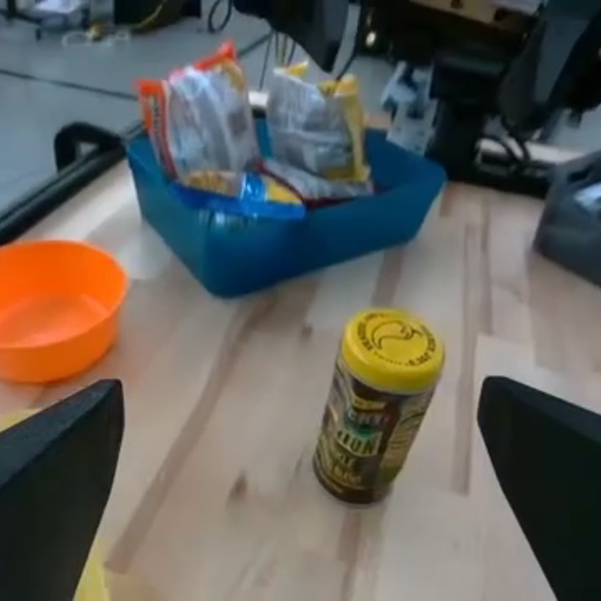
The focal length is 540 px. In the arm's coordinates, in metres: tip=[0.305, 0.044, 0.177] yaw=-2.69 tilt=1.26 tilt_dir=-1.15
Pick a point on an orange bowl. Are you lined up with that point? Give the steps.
Orange bowl: at (32, 299)
Spot straight below the gripper: below the image
Gap right in the image ≈ -0.169 m
Gap up in the image ≈ 0.255 m
Image right, in the arm's axes = (cos(yaw), sin(yaw)) = (cos(-2.69), sin(-2.69)) = (-0.900, -0.436)
Image up, in the arm's axes = (-sin(yaw), cos(yaw)) = (0.436, -0.900)
Move = gap right · image right + gap up · image up = -0.169 · (-0.900, -0.436) + 0.255 · (0.436, -0.900) = (0.263, -0.156) m
New position = tip + move = (0.305, 0.044) + (0.263, -0.156) = (0.568, -0.112) m
Distance to move = √(0.263² + (-0.156)²) = 0.306 m
Lined up (within 0.02 m)? 0.306 ≥ 0.02, so no
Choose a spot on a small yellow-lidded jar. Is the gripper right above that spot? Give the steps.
Small yellow-lidded jar: at (391, 358)
Spot straight below the gripper: below the image
Gap right in the image ≈ 0.057 m
Gap up in the image ≈ 0.104 m
Image right, in the arm's axes = (cos(yaw), sin(yaw)) = (cos(-2.69), sin(-2.69)) = (-0.900, -0.436)
Image up, in the arm's axes = (-sin(yaw), cos(yaw)) = (0.436, -0.900)
Move = gap right · image right + gap up · image up = 0.057 · (-0.900, -0.436) + 0.104 · (0.436, -0.900) = (-0.006, -0.118) m
New position = tip + move = (0.305, 0.044) + (-0.006, -0.118) = (0.299, -0.074) m
Distance to move = √((-0.006)² + (-0.118)²) = 0.118 m
Lined up (within 0.02 m)? 0.118 ≥ 0.02, so no
